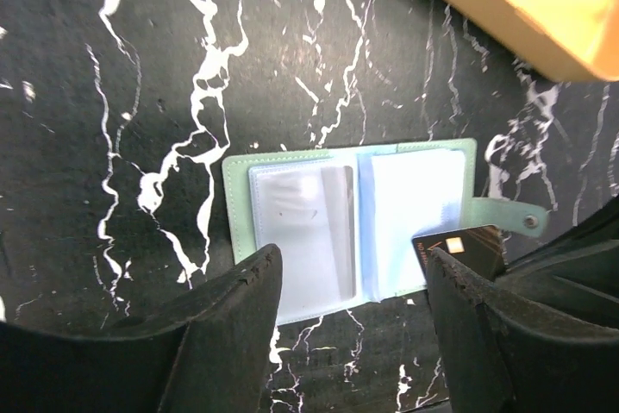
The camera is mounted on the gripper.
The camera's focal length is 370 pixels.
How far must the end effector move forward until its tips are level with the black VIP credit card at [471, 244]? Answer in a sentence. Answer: Looking down the gripper's axis, the fingertips are behind the black VIP credit card at [471, 244] by 0.052 m.
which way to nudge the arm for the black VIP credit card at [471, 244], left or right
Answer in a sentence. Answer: Compared with the jaws, the black VIP credit card at [471, 244] is off to the right.
